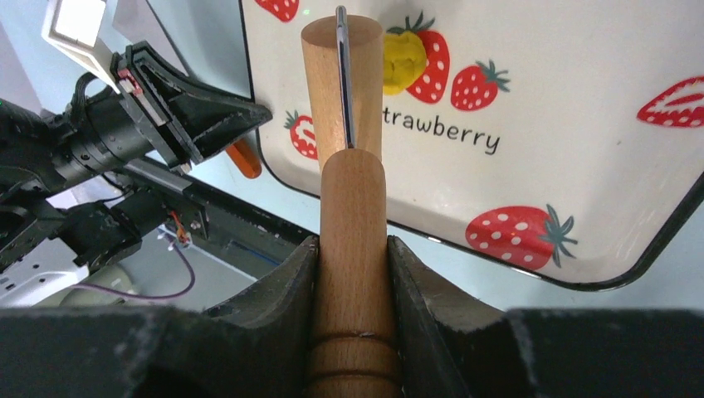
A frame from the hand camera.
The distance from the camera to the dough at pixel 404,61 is 24.9 cm.
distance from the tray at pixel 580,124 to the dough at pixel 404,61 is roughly 12.6 cm
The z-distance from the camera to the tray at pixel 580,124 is 23.8 cm.
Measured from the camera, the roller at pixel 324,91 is 17.4 cm away.
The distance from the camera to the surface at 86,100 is 29.5 cm.
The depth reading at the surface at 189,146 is 31.7 cm.
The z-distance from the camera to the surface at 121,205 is 51.9 cm.
